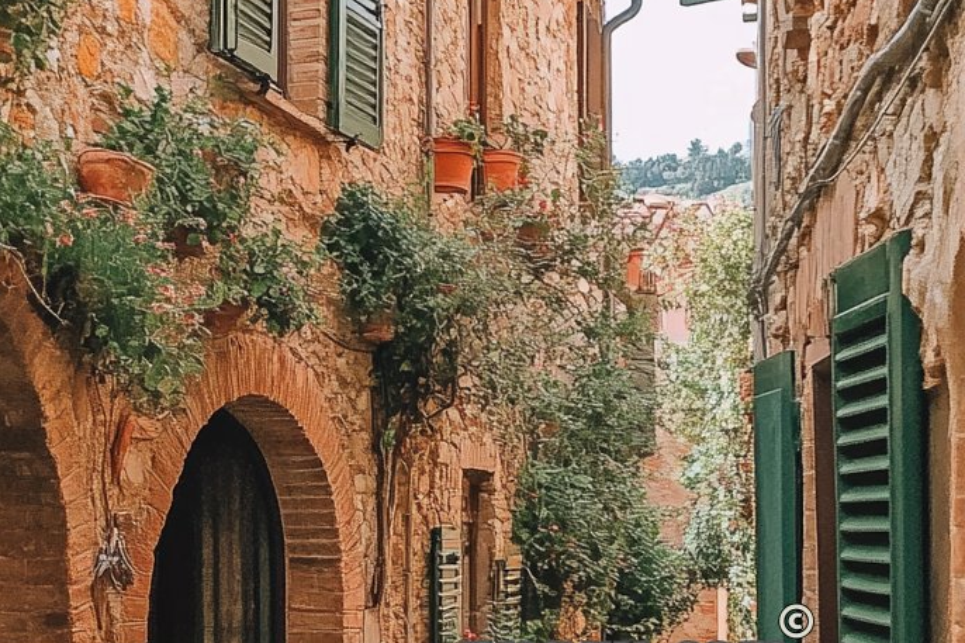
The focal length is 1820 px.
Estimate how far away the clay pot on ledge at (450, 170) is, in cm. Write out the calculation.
Edge pixels: (452, 137), (452, 196)
Actual size ≈ 32.6 cm
Size in the image = 196 - 137 = 59 px
Depth = focal length · actual size / size in the image = 1820 · 32.6 / 59 = 1005.6 cm
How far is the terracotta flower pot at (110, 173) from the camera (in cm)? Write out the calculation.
Edge pixels: (75, 172), (154, 172)
Actual size ≈ 24.7 cm
Size in the image = 154 - 75 = 79 px
Depth = focal length · actual size / size in the image = 1820 · 24.7 / 79 = 569.0 cm
